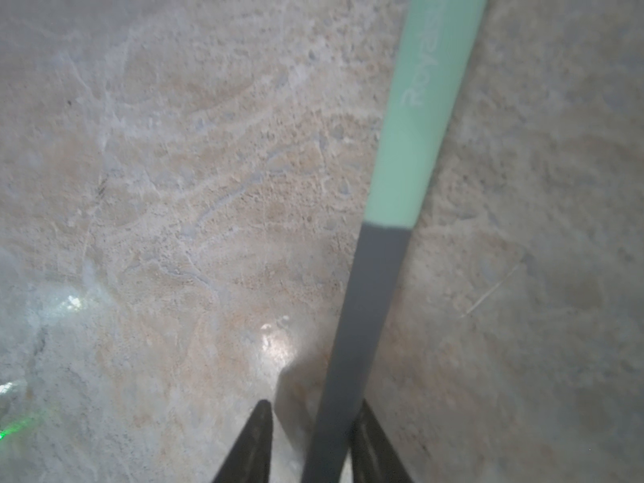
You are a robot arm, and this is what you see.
In the real scene, the spot at <479, 304> and the spot at <319, 207> are separated by 0.062 metres, point to point.
In this image, the depth of the spot at <588, 419> is roughly 0.084 metres.
A string stretched from the spot at <588, 419> to the spot at <69, 238> would measure 0.213 metres.
The spot at <234, 128> and the spot at <345, 129> are 0.045 metres apart.
